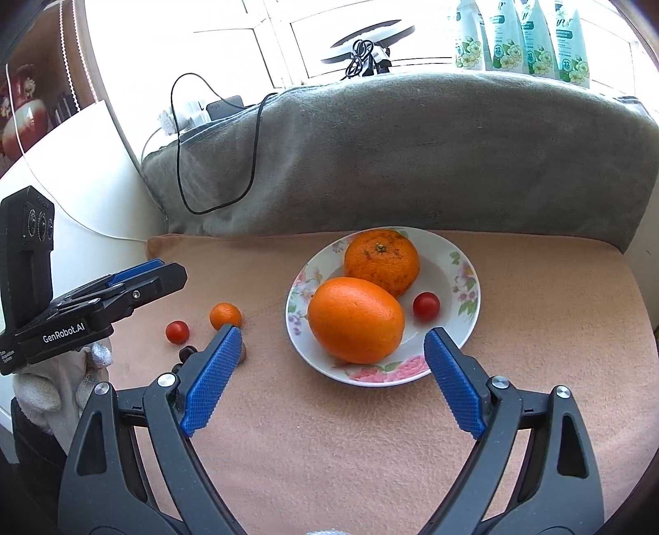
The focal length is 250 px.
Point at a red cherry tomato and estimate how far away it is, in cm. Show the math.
Position in the image: (426, 303)
Edge pixels: (415, 317), (436, 296)
Size in the image = √((436 − 415)² + (317 − 296)²) = 30 px
Physical size ≈ 2.6 cm
Depth = focal length × physical size ÷ size in the image = 250 × 2.6 ÷ 30 = 21.7 cm
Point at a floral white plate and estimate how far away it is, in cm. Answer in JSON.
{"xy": [447, 273], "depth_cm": 22.6}
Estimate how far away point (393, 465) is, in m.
0.13
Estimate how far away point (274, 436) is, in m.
0.17
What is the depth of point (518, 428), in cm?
4.4
